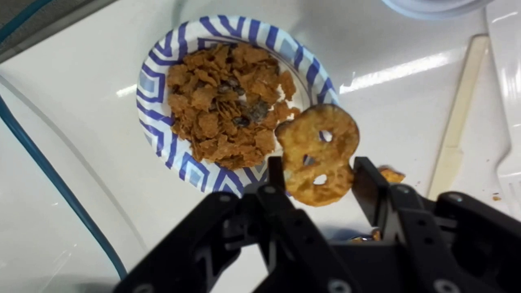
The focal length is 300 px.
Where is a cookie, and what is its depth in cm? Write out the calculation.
Position in the image: (319, 150)
Edges: (313, 105), (329, 204)
Size in the image = sqrt((329 - 313)^2 + (204 - 105)^2) = 100 px
True size: about 5.6 cm
Depth = focal length * true size / size in the image = 300 * 5.6 / 100 = 16.8 cm
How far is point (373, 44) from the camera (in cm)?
20.2
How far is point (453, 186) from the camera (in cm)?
25.0
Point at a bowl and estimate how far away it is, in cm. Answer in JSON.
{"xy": [152, 81], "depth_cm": 21.0}
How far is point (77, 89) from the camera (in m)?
0.273
